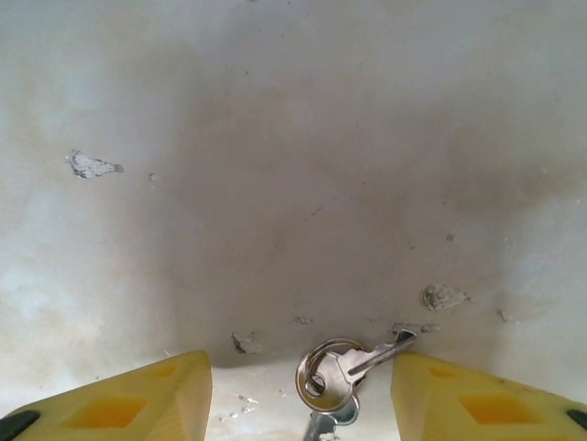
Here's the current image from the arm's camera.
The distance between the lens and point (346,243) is 8.1 centimetres.
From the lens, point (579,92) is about 6.5 centimetres away.
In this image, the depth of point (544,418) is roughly 6.0 centimetres.
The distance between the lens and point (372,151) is 7.4 centimetres.
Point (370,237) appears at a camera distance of 8.0 centimetres.
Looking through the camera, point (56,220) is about 9.0 centimetres away.
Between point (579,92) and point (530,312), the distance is 4.4 centimetres.
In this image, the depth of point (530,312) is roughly 8.0 centimetres.
